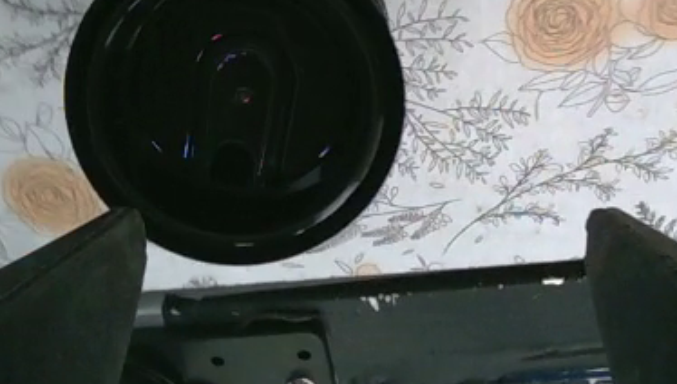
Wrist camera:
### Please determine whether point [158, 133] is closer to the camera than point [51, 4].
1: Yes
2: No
1

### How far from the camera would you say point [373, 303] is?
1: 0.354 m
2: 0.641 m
1

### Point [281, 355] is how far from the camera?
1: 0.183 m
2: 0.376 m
2

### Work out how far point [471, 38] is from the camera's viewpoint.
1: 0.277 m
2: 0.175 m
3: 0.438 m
1

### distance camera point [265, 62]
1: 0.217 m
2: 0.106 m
1

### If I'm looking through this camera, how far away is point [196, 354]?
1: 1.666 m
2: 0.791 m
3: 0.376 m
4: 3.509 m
3

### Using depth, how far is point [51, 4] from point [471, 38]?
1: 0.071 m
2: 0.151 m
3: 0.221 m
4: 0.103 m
2

